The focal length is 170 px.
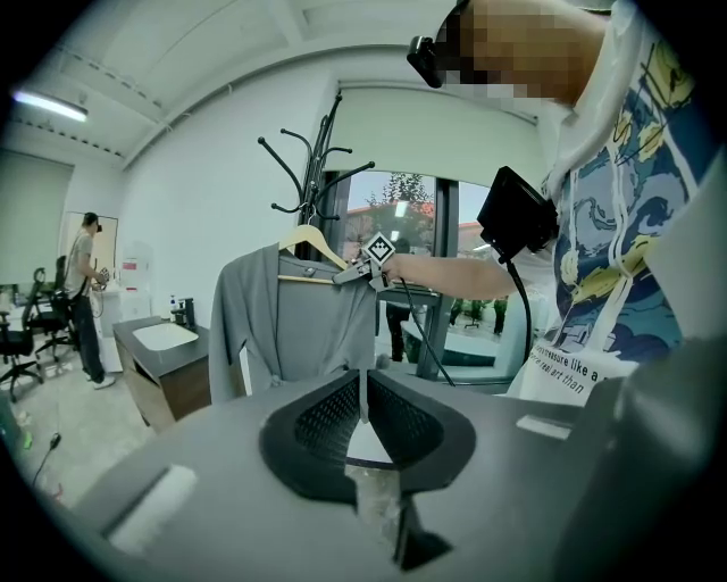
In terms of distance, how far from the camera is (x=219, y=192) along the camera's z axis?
81.1cm

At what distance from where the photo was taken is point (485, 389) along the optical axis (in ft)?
3.155

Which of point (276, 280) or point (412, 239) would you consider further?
point (412, 239)

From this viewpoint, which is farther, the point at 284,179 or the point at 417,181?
the point at 417,181

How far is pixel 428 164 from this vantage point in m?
0.792

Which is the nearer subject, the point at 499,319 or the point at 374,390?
the point at 374,390

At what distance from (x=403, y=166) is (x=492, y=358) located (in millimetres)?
1457

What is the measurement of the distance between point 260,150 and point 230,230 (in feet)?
1.674

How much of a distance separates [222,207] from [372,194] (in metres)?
0.929

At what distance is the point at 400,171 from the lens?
0.818 metres

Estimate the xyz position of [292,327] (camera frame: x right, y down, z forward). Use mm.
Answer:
(-207, 114, 474)

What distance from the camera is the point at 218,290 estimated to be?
38.2 cm

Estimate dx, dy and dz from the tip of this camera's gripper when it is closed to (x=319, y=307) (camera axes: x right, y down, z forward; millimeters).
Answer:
(-134, 0, 375)

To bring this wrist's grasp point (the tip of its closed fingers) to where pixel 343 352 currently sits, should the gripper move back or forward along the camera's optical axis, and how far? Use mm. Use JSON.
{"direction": "forward", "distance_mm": 386}

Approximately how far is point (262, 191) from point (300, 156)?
0.269 m

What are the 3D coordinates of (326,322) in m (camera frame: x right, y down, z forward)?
(-0.108, 0.098, 0.490)

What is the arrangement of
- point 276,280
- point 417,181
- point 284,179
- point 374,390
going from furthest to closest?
point 417,181 > point 284,179 > point 276,280 > point 374,390

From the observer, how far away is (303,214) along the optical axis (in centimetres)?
49.6

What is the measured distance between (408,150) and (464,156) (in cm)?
32.6

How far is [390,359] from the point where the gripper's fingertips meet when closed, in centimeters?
108.5

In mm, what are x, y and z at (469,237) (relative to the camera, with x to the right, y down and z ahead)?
(637, -312, 913)

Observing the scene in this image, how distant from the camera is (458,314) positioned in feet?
3.545

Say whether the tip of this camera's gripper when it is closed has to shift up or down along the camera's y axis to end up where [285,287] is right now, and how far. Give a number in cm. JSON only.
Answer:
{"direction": "up", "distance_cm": 5.9}

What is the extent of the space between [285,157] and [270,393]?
1063 mm

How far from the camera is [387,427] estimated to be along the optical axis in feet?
0.281

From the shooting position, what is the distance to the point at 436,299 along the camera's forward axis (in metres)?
0.908

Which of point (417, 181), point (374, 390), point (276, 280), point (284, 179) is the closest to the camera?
point (374, 390)
